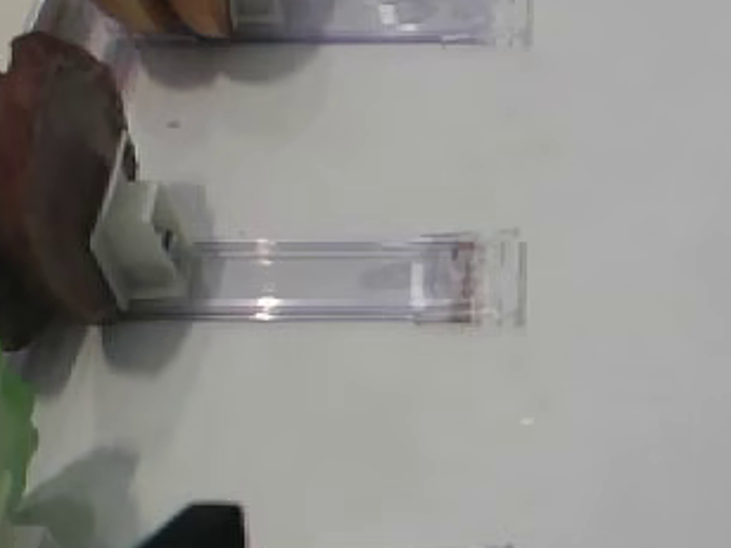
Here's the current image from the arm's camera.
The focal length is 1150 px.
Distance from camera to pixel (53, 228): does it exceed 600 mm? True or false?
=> False.
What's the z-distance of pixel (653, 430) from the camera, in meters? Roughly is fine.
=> 0.36 m.
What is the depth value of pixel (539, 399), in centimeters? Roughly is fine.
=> 38 cm.
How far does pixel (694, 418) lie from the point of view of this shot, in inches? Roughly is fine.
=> 14 in.
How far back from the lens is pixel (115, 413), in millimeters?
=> 392 mm.
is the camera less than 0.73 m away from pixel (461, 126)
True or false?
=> True.
